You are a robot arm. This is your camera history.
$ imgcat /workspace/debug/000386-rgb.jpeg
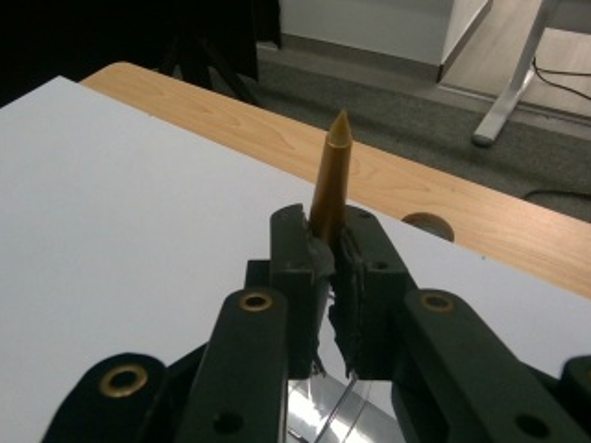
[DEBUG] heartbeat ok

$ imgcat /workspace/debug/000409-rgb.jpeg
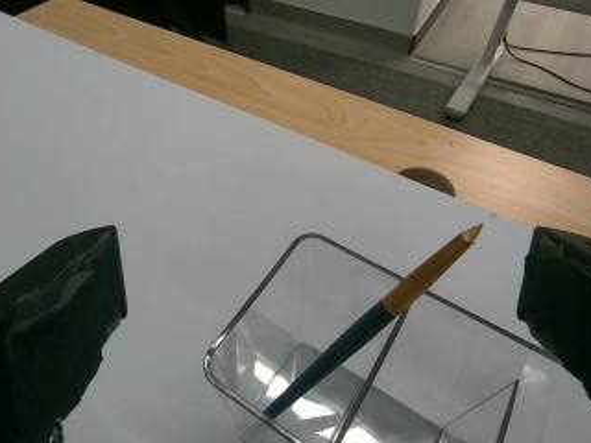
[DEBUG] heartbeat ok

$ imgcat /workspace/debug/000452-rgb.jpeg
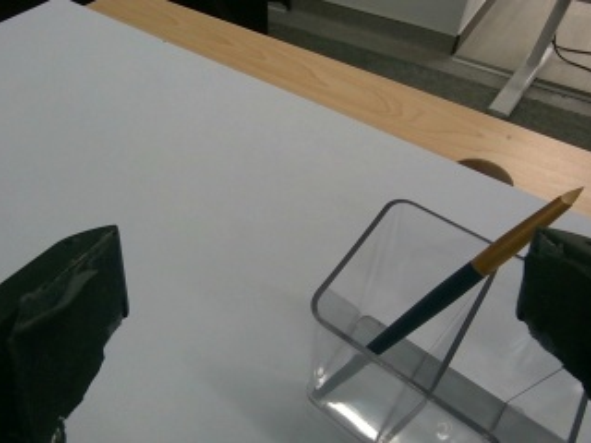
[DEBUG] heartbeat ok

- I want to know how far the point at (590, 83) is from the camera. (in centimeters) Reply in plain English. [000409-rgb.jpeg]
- Roughly 146.9 cm.
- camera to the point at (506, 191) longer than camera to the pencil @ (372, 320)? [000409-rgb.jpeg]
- yes
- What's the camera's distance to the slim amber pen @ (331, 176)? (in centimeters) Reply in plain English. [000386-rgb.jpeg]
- Roughly 8.8 cm.
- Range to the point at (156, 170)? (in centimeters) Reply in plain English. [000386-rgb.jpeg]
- 41.7 cm, roughly.
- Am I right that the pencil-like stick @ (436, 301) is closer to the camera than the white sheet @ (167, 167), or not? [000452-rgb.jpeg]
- yes
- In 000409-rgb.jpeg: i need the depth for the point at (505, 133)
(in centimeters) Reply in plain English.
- Somewhere near 131.6 cm.
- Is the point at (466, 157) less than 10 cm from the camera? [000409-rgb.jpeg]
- no
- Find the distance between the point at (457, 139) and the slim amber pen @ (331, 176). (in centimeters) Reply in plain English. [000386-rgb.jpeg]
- Around 145.0 cm, point to point.
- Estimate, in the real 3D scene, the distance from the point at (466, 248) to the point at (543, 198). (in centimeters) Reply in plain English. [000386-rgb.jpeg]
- It's about 107.1 cm.
